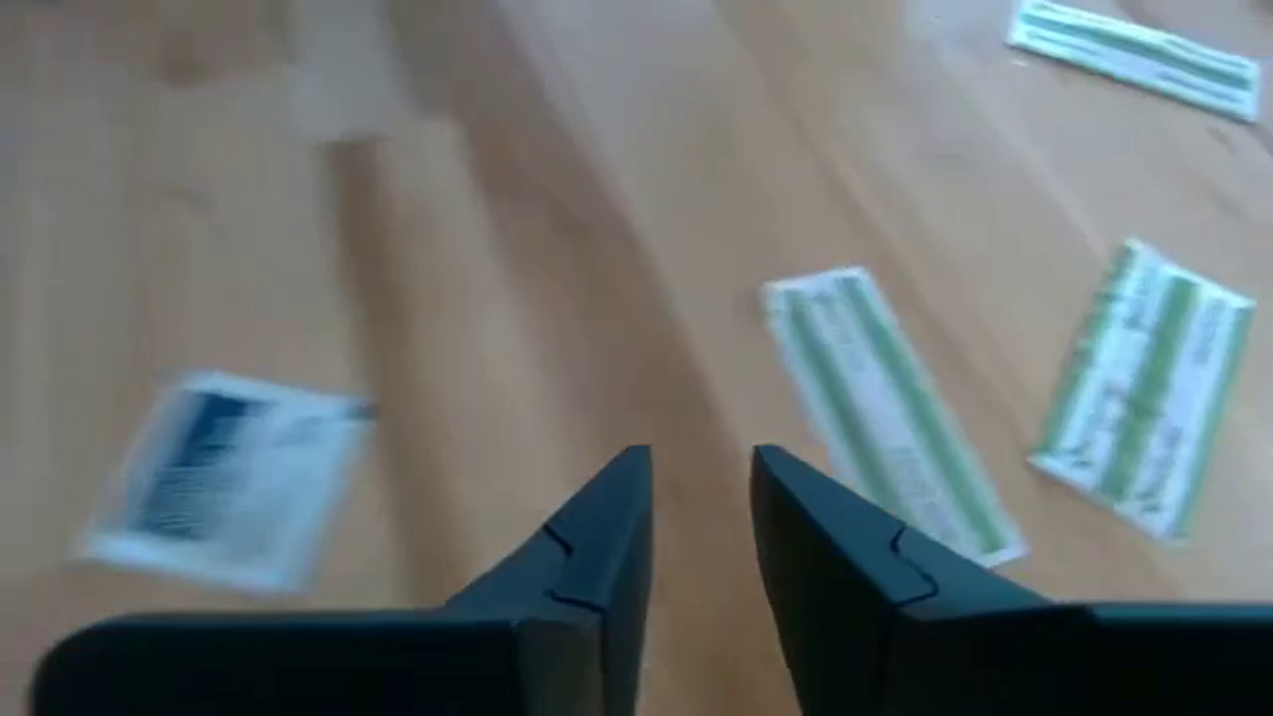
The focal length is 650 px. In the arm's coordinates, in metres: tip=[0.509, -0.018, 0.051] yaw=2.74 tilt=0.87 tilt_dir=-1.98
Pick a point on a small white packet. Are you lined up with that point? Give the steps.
Small white packet: pixel (213, 516)
Spot straight below the gripper: (693, 545)
Gap right in the image ≈ -0.117 m
Gap up in the image ≈ 0.006 m
Image right, in the arm's axes = (cos(yaw), sin(yaw)) = (cos(2.74), sin(2.74)) = (-0.920, 0.391)
Image up, in the arm's axes = (-sin(yaw), cos(yaw)) = (-0.391, -0.920)
Move = gap right × image right + gap up × image up = -0.117 × (-0.920, 0.391) + 0.006 × (-0.391, -0.920) = (0.105, -0.051) m
Goal = tip + move = (0.509, -0.018) + (0.105, -0.051) = (0.614, -0.069) m
Distance to move = √(0.105² + (-0.051)²) = 0.117 m
Lined up (within 0.02 m)? 0.117 ≥ 0.02, so no
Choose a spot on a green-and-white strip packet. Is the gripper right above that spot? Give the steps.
Green-and-white strip packet: pixel (904, 460)
Spot straight below the gripper: (693, 545)
Gap right in the image ≈ 0.056 m
Gap up in the image ≈ 0.023 m
Image right, in the arm's axes = (cos(yaw), sin(yaw)) = (cos(2.74), sin(2.74)) = (-0.920, 0.391)
Image up, in the arm's axes = (-sin(yaw), cos(yaw)) = (-0.391, -0.920)
Move = gap right × image right + gap up × image up = 0.056 × (-0.920, 0.391) + 0.023 × (-0.391, -0.920) = (-0.061, 0.001) m
Goal = tip + move = (0.509, -0.018) + (-0.061, 0.001) = (0.448, -0.017) m
Distance to move = √((-0.061)² + 0.001²) = 0.061 m
Lined up (within 0.02 m)? 0.061 ≥ 0.02, so no
